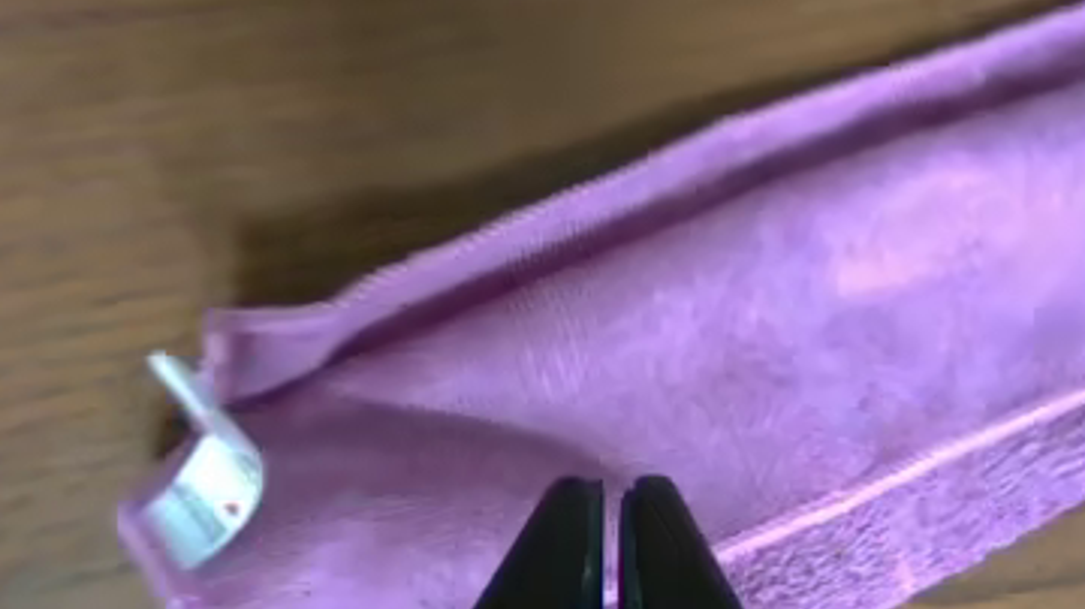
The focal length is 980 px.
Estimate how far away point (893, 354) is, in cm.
23.0
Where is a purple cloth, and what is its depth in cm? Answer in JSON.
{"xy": [984, 266], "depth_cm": 23.7}
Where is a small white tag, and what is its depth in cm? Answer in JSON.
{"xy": [200, 508], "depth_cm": 17.3}
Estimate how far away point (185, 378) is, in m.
0.187
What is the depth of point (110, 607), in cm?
19.5
